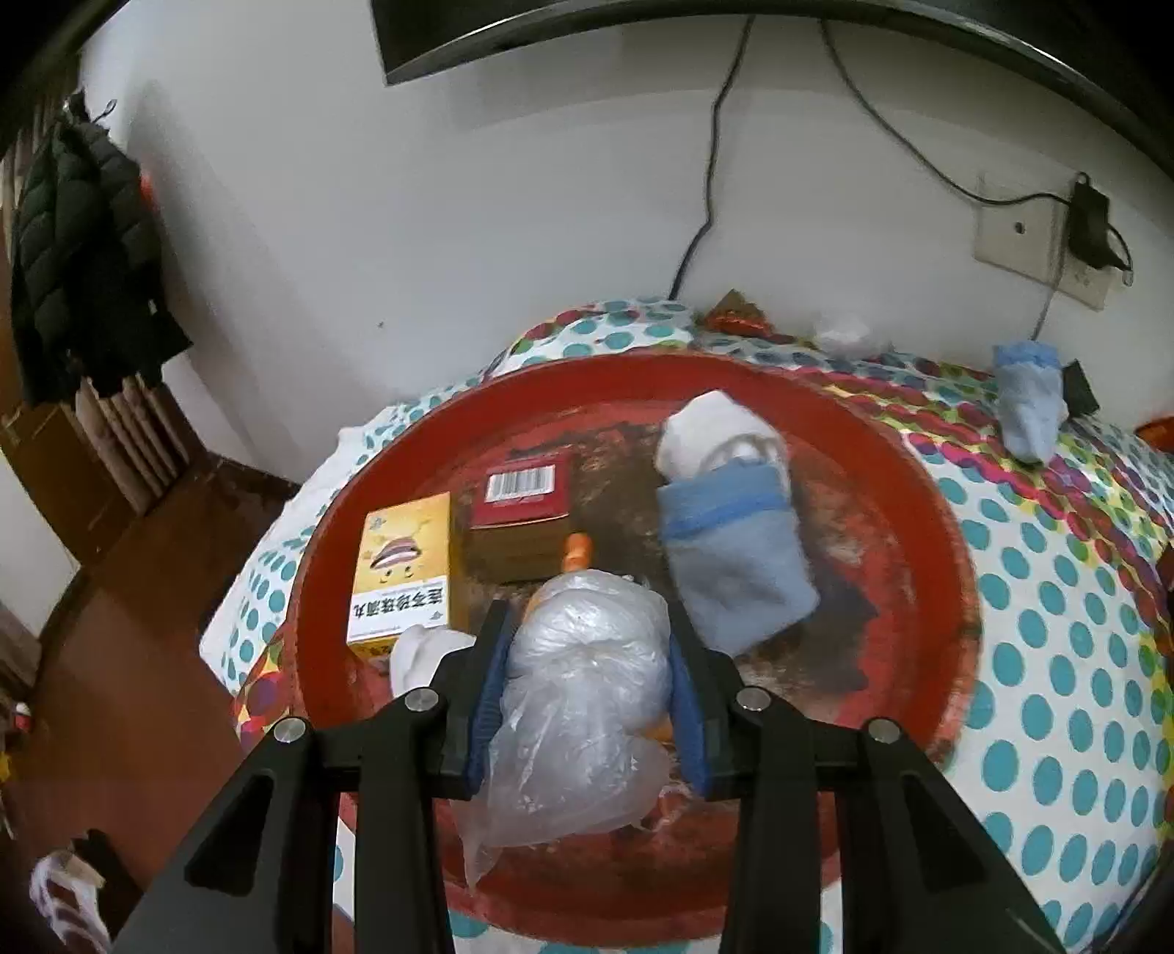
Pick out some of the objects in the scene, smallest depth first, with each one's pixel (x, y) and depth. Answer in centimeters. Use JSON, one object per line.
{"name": "blue sock", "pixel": [737, 561], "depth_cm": 15.5}
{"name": "red round tray", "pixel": [894, 632], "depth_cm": 16.6}
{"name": "dark red box", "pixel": [519, 526], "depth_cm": 19.3}
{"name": "yellow medicine box", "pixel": [408, 574], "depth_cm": 19.4}

